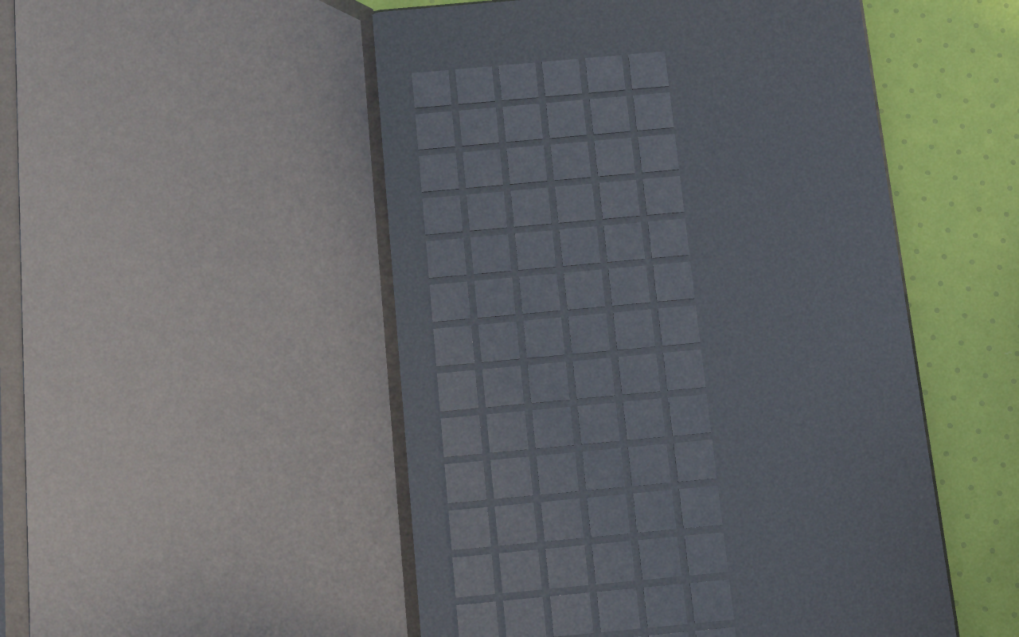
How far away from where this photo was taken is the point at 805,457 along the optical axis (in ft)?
1.854

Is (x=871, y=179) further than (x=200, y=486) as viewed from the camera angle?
Yes

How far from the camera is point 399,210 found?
23.03 inches

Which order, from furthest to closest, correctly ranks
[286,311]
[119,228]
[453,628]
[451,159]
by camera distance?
[451,159], [453,628], [286,311], [119,228]

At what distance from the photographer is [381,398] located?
0.556 metres

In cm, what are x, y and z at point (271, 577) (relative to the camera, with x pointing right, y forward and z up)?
(-8.4, 48.1, -9.1)

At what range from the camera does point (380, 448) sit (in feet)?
1.801

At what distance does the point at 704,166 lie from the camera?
58.9 cm

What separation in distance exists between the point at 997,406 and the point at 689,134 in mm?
175

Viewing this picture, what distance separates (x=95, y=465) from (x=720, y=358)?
26.5 centimetres

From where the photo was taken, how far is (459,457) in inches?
22.22

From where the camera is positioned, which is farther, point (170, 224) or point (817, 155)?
point (817, 155)

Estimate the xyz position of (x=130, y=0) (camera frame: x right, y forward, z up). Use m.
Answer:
(-0.131, 0.473, 0.110)

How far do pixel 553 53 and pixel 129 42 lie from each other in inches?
7.85

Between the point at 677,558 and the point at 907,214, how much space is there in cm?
18.3

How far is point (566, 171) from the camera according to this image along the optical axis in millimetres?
588

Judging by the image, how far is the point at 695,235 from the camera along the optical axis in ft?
1.914
